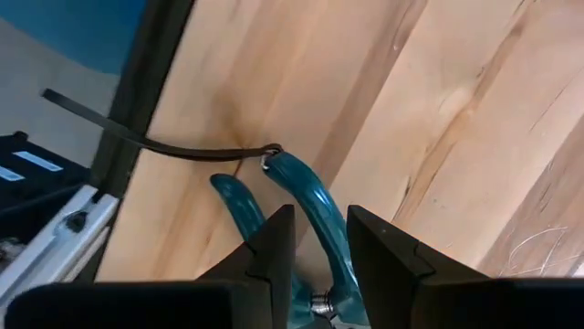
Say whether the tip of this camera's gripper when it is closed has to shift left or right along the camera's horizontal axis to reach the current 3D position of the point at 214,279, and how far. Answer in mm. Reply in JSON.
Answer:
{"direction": "left", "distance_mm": 27}

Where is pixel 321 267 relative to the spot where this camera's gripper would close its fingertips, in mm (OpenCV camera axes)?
(2, 37, 49)

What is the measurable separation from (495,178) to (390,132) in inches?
2.23

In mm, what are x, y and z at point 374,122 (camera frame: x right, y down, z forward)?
(36, -20, 141)

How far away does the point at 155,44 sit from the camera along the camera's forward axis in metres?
0.140

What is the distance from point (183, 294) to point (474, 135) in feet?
0.479

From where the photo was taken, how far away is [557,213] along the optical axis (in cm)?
14.4

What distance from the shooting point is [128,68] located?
0.143 metres

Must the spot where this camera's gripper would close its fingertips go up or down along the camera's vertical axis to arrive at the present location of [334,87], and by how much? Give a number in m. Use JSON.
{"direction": "up", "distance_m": 0.054}

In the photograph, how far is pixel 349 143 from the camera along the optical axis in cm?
14.4

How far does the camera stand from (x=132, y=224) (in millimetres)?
158

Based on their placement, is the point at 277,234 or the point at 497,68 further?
the point at 497,68

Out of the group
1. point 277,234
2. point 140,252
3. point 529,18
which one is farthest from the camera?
point 140,252

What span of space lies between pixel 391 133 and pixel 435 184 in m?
0.034

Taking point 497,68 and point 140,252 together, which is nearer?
point 497,68

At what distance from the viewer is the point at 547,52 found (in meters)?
0.130

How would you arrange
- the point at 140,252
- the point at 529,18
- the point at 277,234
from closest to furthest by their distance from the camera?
the point at 277,234 < the point at 529,18 < the point at 140,252

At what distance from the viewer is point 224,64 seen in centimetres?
13.9

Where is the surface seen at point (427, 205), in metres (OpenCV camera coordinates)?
(0.065, 0.021, 0.148)

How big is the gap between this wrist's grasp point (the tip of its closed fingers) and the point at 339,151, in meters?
0.044

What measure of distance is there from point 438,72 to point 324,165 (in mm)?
68

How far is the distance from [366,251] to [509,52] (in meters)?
0.117

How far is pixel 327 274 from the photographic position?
158 mm

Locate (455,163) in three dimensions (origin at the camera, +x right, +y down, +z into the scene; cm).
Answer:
(7.6, -0.1, 14.2)

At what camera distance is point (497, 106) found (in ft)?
0.447

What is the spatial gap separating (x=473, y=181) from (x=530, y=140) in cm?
3.2
